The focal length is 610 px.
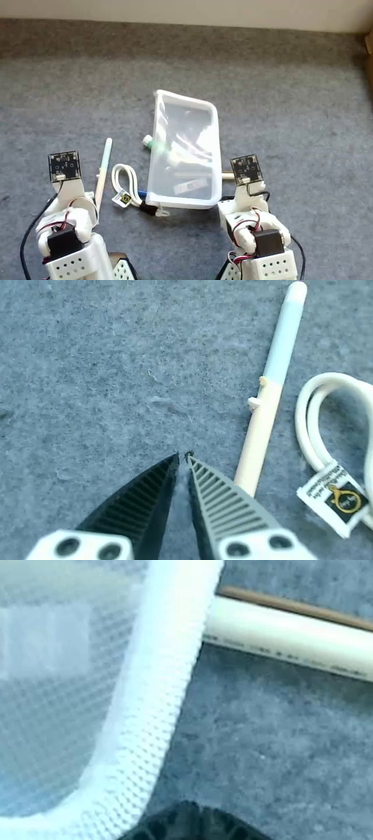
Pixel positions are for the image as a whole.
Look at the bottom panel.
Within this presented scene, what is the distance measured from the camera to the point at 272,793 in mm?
134

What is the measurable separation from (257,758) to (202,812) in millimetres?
20

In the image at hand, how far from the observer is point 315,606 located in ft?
0.451

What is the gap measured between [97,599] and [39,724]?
0.029 metres

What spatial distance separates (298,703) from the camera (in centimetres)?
13.7

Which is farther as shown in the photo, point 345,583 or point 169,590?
point 345,583

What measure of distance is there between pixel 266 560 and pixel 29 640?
5.7 centimetres

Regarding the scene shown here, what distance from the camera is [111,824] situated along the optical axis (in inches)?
4.65

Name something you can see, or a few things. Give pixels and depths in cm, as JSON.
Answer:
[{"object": "brown-trimmed pen", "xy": [320, 641], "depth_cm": 13.1}]

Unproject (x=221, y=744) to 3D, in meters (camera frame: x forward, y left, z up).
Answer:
(0.137, -0.008, -0.010)

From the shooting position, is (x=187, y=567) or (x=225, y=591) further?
(x=225, y=591)

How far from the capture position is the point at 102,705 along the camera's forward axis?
128 millimetres

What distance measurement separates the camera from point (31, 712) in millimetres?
128

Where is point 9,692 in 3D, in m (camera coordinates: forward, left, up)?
(0.129, 0.036, 0.001)

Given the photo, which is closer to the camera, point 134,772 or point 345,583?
point 134,772

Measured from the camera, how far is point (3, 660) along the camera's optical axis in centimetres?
13.0

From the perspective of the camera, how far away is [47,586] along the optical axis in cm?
13.1

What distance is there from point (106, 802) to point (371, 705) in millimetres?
62
